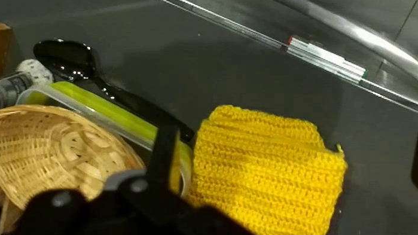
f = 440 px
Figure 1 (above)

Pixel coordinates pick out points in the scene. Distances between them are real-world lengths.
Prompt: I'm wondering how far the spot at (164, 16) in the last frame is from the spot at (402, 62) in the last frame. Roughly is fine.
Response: About 30 centimetres

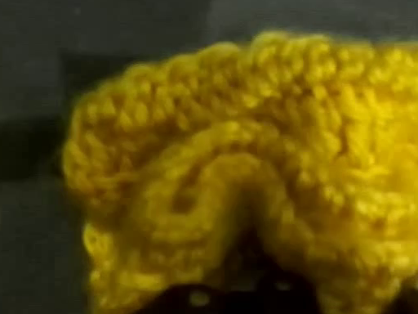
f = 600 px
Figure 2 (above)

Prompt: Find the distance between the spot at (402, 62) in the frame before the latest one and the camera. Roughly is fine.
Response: About 54 centimetres

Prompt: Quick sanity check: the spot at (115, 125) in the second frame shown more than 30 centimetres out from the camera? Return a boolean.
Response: False

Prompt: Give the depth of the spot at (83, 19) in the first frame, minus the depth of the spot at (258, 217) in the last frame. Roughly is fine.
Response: 43 centimetres

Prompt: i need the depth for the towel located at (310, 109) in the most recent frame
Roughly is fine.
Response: About 13 centimetres

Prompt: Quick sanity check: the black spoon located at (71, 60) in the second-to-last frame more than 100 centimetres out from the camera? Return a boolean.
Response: False

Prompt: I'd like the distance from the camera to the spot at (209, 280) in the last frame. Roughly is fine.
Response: About 13 centimetres

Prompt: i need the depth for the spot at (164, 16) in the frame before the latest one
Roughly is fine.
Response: About 53 centimetres

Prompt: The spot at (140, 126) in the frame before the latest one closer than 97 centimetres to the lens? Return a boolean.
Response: True

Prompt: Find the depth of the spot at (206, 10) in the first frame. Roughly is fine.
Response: About 53 centimetres

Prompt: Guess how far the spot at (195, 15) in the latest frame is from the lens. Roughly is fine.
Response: About 15 centimetres

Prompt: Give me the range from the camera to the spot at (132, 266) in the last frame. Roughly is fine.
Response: About 13 centimetres

